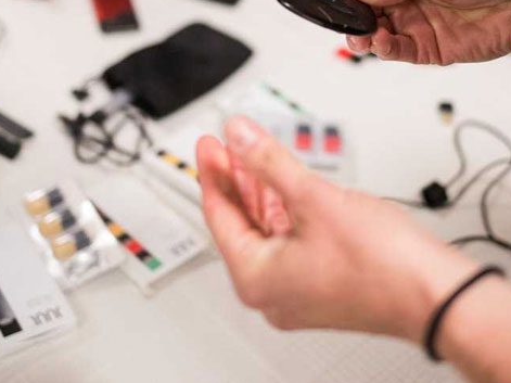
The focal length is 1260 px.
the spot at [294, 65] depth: 1.29 meters
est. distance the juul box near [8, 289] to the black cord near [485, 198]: 0.44 meters
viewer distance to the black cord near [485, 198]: 1.17 meters
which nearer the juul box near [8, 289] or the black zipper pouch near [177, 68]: The juul box
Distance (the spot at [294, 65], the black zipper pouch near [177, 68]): 0.13 meters
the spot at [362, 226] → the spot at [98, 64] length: 0.50 meters
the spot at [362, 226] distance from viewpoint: 0.83 meters
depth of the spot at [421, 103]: 1.26 meters
